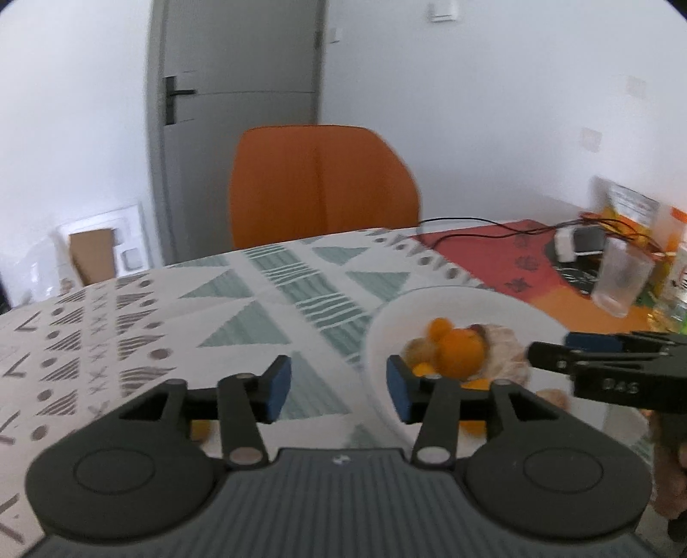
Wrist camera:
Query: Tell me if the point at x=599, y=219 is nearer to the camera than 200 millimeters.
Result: no
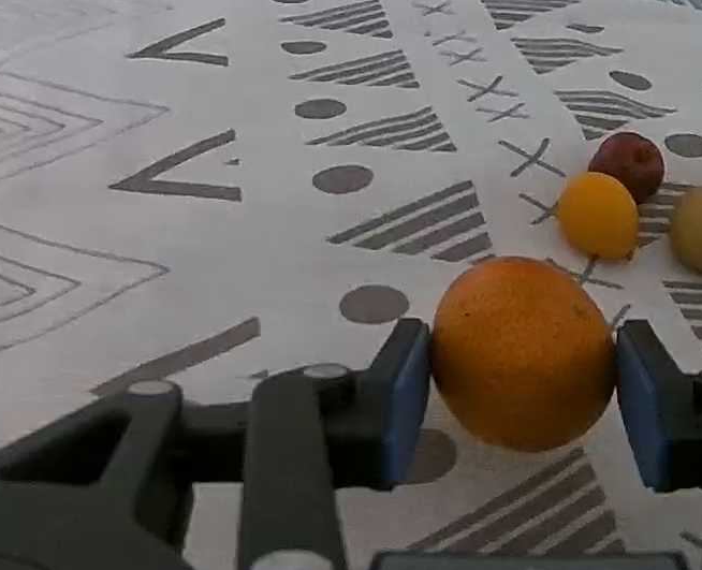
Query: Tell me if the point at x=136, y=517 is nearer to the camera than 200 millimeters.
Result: yes
